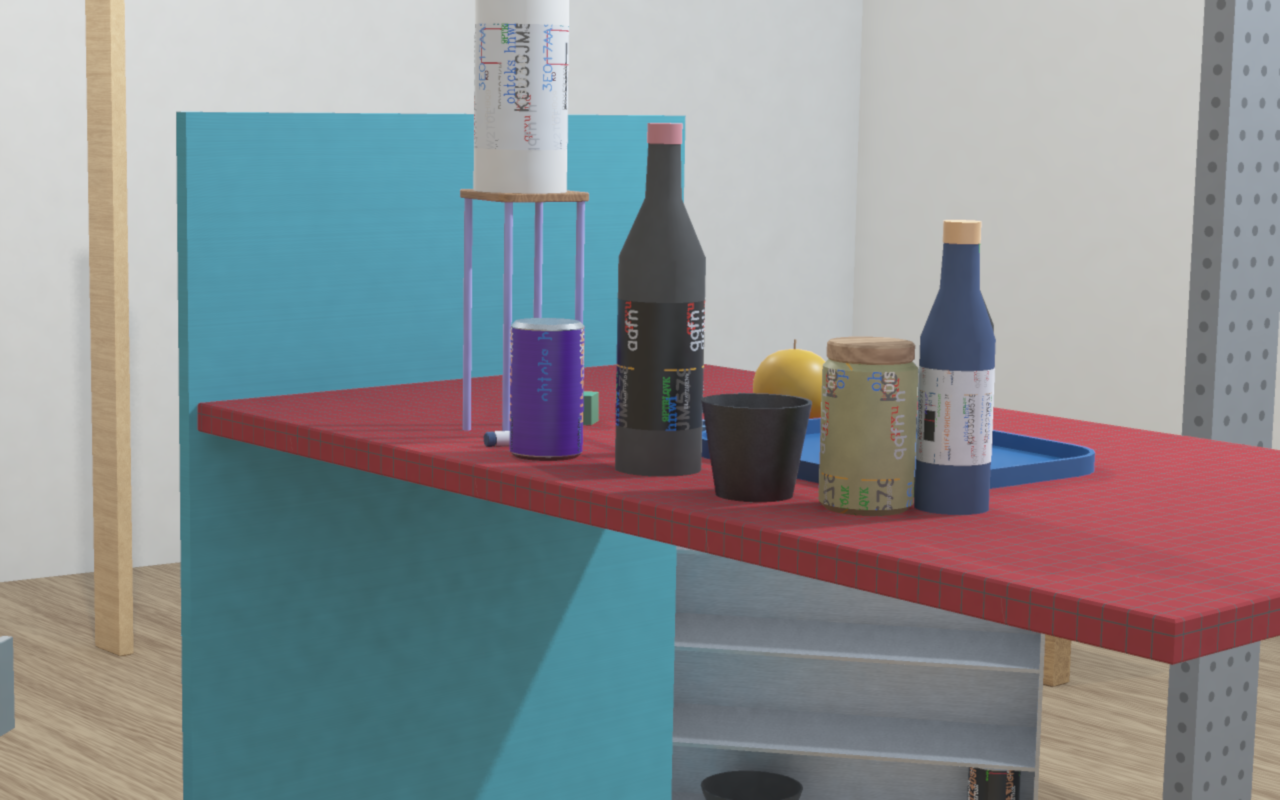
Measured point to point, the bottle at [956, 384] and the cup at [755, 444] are 0.17 metres apart.
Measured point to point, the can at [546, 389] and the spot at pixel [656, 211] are 0.19 metres apart.
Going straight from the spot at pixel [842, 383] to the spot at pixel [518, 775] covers 1.07 metres.
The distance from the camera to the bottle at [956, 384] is 1.75 metres.
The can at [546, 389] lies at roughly 1.97 metres from the camera.
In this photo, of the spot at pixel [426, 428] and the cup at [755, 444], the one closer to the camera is the cup at [755, 444].
